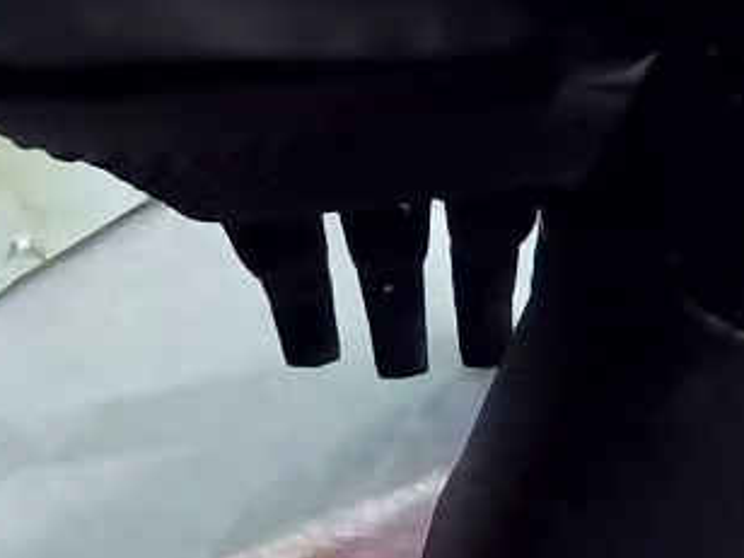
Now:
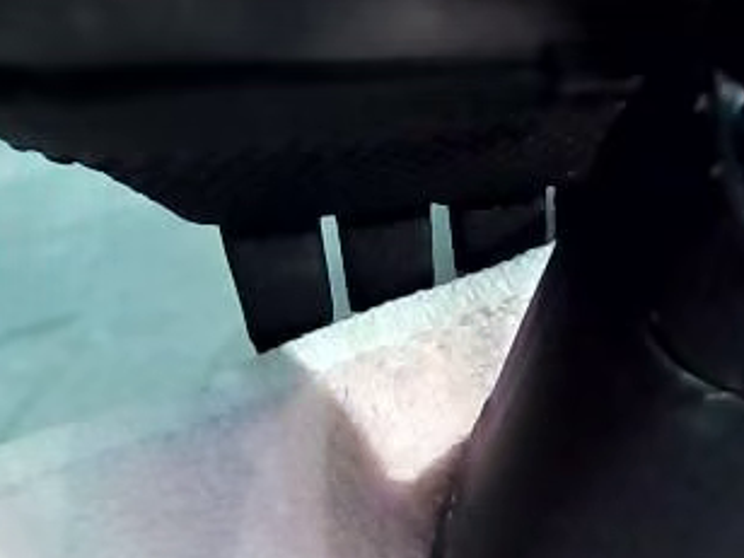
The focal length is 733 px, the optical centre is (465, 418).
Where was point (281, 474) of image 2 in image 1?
out of view
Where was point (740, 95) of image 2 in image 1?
on the gripper
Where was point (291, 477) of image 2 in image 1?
out of view
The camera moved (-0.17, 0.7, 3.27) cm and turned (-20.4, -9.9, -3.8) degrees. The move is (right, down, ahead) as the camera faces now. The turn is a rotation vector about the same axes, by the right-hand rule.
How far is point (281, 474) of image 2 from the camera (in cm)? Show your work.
In image 1: out of view, so can't triangulate
Depth: about 10.0 cm
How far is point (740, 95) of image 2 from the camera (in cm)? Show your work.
In image 1: it moves with the camera, so can't triangulate
Depth: about 4.7 cm
